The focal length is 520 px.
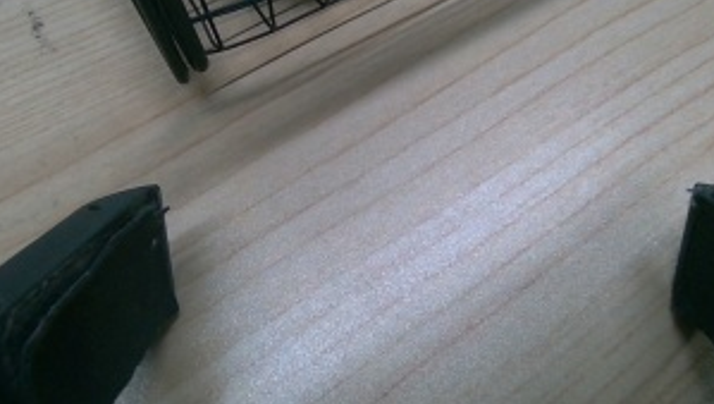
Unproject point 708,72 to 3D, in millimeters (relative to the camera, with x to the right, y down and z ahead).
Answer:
(83, -31, 119)

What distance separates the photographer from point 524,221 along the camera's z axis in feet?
0.347

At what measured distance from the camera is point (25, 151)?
0.114 metres

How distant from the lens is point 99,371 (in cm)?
6.9

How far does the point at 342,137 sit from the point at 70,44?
0.073 metres

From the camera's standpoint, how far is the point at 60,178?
112mm

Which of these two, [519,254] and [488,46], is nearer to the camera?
[519,254]

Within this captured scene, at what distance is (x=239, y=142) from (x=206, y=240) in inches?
0.91

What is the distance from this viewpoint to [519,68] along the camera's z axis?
0.396 ft

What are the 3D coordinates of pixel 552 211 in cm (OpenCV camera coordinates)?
(4.1, 0.2, 10.7)

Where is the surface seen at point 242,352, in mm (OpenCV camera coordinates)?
(-21, 28, 97)

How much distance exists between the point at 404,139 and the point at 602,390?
0.062 meters

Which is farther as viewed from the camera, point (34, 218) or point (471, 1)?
point (471, 1)

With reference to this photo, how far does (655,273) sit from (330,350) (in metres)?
0.065

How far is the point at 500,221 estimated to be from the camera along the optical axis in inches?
4.17

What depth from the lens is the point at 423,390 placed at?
0.094m

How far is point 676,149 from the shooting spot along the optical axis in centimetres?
11.2

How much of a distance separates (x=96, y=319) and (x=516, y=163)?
84 mm

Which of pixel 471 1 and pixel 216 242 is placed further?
pixel 471 1

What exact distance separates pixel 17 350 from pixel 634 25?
0.456ft

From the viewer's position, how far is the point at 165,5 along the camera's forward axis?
0.092m
